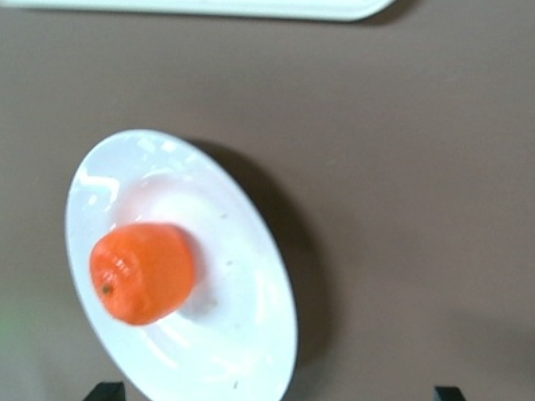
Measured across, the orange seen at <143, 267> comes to 7 centimetres.
